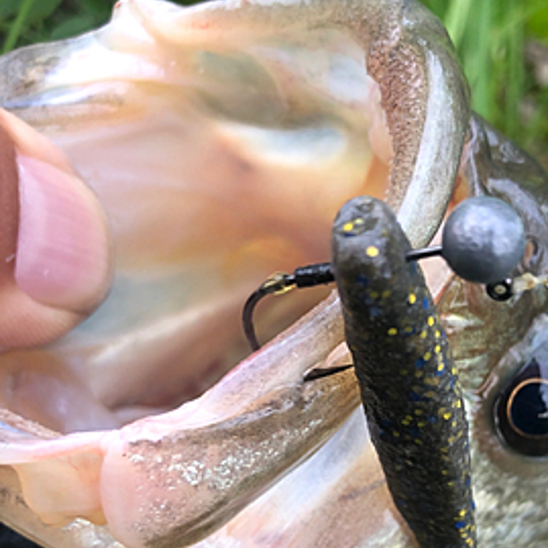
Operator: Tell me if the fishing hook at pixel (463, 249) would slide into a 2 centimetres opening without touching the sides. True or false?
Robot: true
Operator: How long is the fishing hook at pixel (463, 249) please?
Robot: 3 centimetres
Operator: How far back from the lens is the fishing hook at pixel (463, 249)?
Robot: 11 centimetres
